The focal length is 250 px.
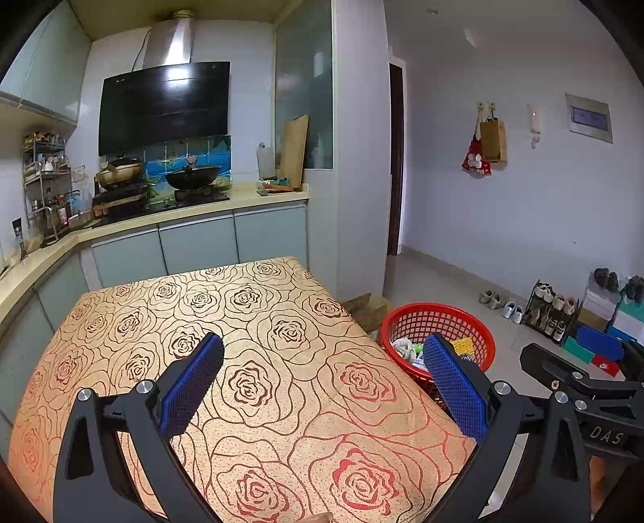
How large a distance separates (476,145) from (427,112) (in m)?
0.652

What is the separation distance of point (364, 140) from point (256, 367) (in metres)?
1.006

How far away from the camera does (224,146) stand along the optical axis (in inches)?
55.51

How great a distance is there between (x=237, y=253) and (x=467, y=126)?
6.619 feet

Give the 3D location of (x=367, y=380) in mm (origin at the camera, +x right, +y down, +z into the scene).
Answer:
(59, 146, 294)

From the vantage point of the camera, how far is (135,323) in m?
0.379

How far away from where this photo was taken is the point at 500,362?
1074mm

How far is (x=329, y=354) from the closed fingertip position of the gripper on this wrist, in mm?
233

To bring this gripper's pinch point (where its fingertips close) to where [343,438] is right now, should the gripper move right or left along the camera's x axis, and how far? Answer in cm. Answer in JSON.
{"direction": "right", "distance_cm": 2.3}

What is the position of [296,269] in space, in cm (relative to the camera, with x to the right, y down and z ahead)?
(-6.3, 0.5, 61.9)

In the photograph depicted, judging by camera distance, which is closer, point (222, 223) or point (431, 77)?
point (222, 223)

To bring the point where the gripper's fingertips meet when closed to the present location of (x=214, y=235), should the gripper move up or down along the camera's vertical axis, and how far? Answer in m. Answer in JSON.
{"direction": "up", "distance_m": 0.181}

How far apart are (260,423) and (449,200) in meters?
2.264

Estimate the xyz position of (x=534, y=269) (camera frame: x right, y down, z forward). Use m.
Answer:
(1.628, 0.017, 1.379)

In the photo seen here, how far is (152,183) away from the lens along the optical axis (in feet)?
4.090

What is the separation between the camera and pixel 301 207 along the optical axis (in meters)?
1.254

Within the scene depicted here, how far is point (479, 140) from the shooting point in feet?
4.913

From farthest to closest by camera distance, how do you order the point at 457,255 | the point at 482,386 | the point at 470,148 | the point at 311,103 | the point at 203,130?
the point at 457,255
the point at 470,148
the point at 203,130
the point at 311,103
the point at 482,386

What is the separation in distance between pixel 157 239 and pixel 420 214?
7.358 feet

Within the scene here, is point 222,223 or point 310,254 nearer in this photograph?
point 222,223

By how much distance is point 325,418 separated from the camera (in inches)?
9.54

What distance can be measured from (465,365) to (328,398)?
23.0 centimetres

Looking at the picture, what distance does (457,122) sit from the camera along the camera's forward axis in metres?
1.635

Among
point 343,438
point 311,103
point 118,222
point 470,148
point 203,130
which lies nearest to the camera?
point 343,438

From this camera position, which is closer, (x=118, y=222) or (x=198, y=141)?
(x=118, y=222)

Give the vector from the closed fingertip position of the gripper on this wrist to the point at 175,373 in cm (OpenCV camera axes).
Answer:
(-5.3, 0.4, -5.7)

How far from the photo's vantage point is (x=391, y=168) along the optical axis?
223.4cm
